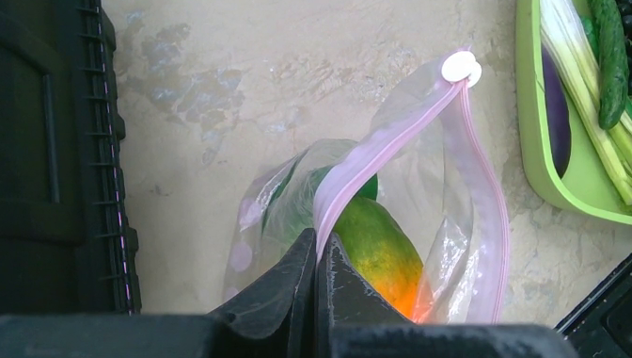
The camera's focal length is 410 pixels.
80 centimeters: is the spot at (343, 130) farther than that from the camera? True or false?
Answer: false
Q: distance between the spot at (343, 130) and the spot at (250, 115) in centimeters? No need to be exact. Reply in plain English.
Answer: About 11 centimeters, straight-line.
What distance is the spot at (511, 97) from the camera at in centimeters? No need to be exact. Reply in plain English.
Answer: About 48 centimeters from the camera.
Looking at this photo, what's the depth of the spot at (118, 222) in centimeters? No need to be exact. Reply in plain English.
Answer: Around 32 centimeters.
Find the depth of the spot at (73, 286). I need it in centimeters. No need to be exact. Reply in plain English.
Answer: Roughly 28 centimeters.
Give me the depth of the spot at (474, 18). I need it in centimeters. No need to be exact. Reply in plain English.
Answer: Somewhere near 50 centimeters.
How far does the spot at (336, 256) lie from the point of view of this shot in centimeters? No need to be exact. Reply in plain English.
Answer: It's 11 centimeters away.
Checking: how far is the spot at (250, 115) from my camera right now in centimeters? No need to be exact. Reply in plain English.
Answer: Around 46 centimeters.
